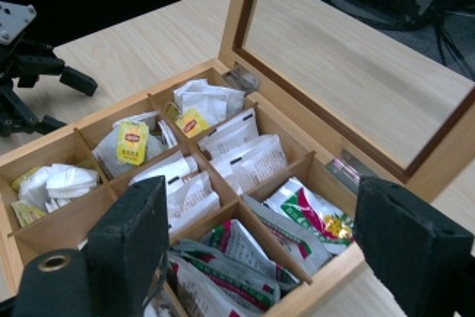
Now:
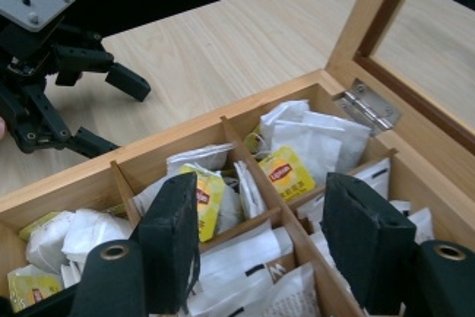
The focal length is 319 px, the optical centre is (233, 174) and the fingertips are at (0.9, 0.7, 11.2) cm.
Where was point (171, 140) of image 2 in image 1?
[115, 111]
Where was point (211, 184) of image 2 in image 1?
[140, 129]
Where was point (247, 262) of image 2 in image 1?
[169, 176]
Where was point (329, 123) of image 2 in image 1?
[218, 91]
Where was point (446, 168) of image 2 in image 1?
[284, 109]
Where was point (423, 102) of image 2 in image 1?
[271, 73]
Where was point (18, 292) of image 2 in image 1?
[21, 211]
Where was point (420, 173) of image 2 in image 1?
[270, 114]
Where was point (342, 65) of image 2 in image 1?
[227, 54]
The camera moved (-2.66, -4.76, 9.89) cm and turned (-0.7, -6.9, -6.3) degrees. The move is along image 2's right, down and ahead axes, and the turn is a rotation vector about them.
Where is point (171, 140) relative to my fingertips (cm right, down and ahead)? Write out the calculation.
Match in image 1: (115, 111)
Lens distortion: small
With the camera's turn undone = (115, 111) rotated by (0.7, 6.9, 6.3) degrees = (164, 99)
Shift in y = 99 - 140 = -41 px
Pixels from centre = 99 - 174 = -75 px
Depth = (focal length × move down - pixels from centre × move ahead) / shift = (319 × (-4.76) - (-75) × 9.89) / (-41) = (-1518.44 - (-741.75)) / (-41) = -776.69 / (-41) = 18.9 cm
Right of the camera = (x - centre x) × depth / focal length = (171 - 233) × 18.9 / 319 = -3.7 cm
Down from the camera = (y - centre y) × depth / focal length = (140 - 174) × 18.9 / 319 = -2.0 cm
Offset = (right, down, depth) - fingertips = (-3.7, -2.0, 18.9) - (0.9, 0.7, 11.2) = (-4.6, -2.7, 7.7) cm
Is that point where the fingertips would close? no
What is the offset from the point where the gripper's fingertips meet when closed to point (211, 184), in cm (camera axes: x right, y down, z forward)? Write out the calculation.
Match in image 1: (140, 129)
Lens distortion: small
With the camera's turn undone = (140, 129) rotated by (0.7, 6.9, 6.3) degrees = (186, 119)
Shift in y = 119 - 184 = -65 px
Pixels from centre = 119 - 174 = -55 px
Depth = (focal length × move down - pixels from centre × move ahead) / shift = (319 × (-4.76) - (-55) × 9.89) / (-65) = (-1518.44 - (-543.95)) / (-65) = -974.49 / (-65) = 15.0 cm
Right of the camera = (x - centre x) × depth / focal length = (211 - 233) × 15.0 / 319 = -1.0 cm
Down from the camera = (y - centre y) × depth / focal length = (184 - 174) × 15.0 / 319 = 0.5 cm
Offset = (right, down, depth) - fingertips = (-1.0, 0.5, 15.0) - (0.9, 0.7, 11.2) = (-1.9, -0.2, 3.8) cm
Is that point where the fingertips would close? no
